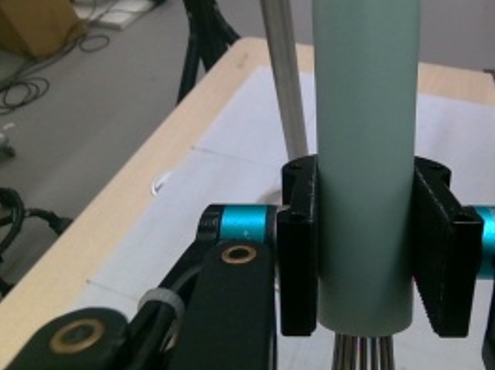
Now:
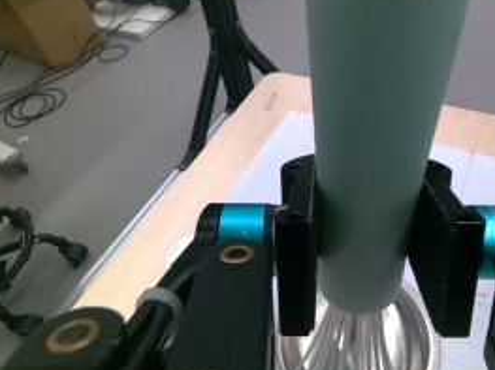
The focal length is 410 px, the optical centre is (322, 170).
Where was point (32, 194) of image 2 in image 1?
[20, 176]
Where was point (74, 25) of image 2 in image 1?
[55, 15]
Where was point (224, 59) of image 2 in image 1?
[203, 42]
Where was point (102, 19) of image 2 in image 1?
[82, 11]
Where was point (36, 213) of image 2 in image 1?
[25, 192]
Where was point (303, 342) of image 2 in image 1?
hidden
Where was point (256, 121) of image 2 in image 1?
[229, 76]
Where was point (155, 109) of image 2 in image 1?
[138, 95]
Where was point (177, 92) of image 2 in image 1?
[159, 78]
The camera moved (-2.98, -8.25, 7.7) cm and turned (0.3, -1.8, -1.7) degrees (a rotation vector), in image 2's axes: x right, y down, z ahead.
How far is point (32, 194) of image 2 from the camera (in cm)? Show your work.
In image 1: (20, 176)
Lens distortion: small
With the camera's turn undone = (20, 176) rotated by (-0.3, 1.8, 1.7) degrees = (39, 169)
Parallax in y = 169 - 194 = -25 px
Pixels from centre = 169 - 170 = -1 px
Depth = (focal length * move down - pixels from centre * move ahead) / parallax = (410 * (-8.25) - (-1) * 7.7) / (-25) = (-3382.5 - (-7.7)) / (-25) = -3374.8 / (-25) = 135.0 cm
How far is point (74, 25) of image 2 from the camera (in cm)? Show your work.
In image 1: (55, 15)
Lens distortion: small
With the camera's turn undone = (55, 15) rotated by (-0.3, 1.8, 1.7) degrees = (78, 13)
Parallax in y = 13 - 25 = -12 px
Pixels from centre = 13 - 170 = -157 px
Depth = (focal length * move down - pixels from centre * move ahead) / parallax = (410 * (-8.25) - (-157) * 7.7) / (-12) = (-3382.5 - (-1208.9)) / (-12) = -2173.6 / (-12) = 181.1 cm
